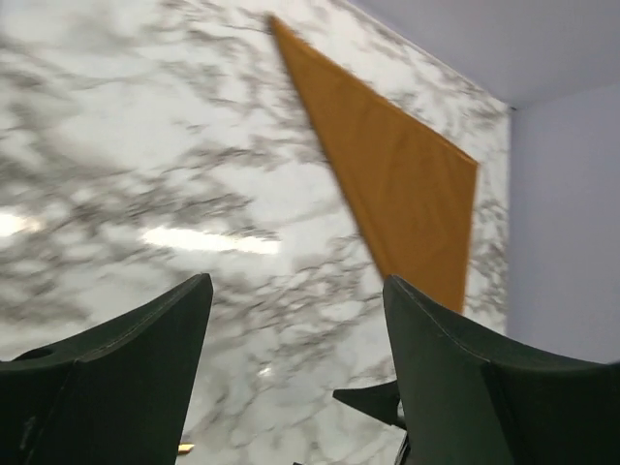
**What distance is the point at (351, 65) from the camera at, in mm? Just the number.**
526

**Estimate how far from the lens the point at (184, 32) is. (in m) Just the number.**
0.385

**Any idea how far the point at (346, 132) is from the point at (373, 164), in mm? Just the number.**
64

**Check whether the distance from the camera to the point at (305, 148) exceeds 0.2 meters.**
yep

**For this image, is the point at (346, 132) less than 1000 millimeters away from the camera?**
yep

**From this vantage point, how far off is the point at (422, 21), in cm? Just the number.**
56.9

